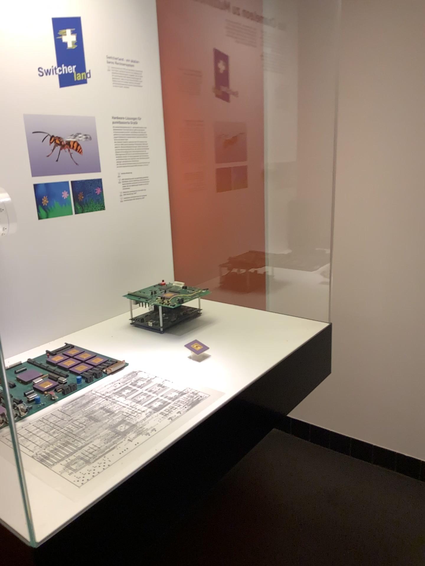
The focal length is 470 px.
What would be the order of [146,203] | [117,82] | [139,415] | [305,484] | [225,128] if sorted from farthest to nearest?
[305,484]
[225,128]
[146,203]
[117,82]
[139,415]

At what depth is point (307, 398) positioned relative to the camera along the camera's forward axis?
220cm

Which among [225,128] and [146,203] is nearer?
[146,203]

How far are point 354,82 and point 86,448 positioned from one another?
1.60 meters

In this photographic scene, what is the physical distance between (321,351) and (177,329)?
1.30ft

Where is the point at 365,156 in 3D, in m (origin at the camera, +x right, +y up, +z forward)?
(0.59, 0.46, 1.81)

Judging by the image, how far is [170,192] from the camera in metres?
1.59

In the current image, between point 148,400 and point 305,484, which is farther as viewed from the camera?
point 305,484

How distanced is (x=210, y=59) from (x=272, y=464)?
1686mm

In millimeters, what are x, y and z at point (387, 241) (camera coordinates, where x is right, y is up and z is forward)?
(682, 139, 1818)

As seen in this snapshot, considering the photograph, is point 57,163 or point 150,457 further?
point 57,163

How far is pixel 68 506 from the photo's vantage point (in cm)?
65

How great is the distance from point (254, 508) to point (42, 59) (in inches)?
67.0

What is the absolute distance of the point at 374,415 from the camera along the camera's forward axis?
2033mm

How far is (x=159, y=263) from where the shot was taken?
5.16 ft

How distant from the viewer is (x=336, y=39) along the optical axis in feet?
3.73

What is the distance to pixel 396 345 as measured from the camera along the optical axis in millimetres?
1894

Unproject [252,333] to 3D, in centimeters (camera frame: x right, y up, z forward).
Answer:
(11, -15, 123)

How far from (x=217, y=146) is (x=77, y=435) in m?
1.26

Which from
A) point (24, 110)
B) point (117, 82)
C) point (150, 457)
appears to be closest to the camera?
point (150, 457)

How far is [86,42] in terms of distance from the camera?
1.22m

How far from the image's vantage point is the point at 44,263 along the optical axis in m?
1.19

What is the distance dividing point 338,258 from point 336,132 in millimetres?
509
